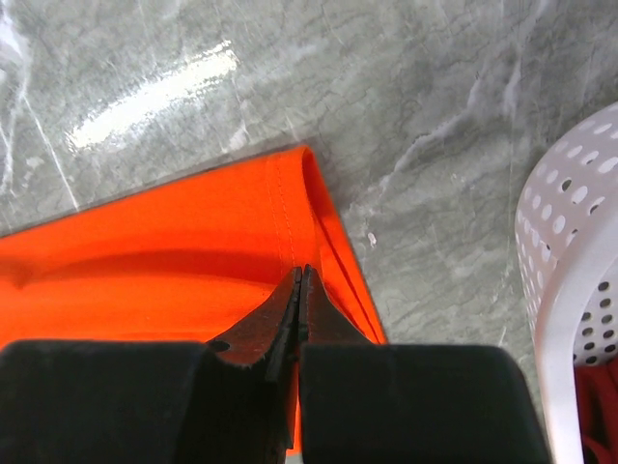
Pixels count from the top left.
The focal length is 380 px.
How far into the scene is pixel (524, 102), counting from the camera? A rough figure will do. Reply in plain English. -> 16 centimeters or so.
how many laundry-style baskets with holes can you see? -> one
Pick the nearer of the white perforated basket near (565, 261) and pixel (55, 176). Reply in plain English. -> The white perforated basket near (565, 261) is in front.
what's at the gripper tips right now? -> bright orange fabric
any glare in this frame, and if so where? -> yes, on the floor at upper left
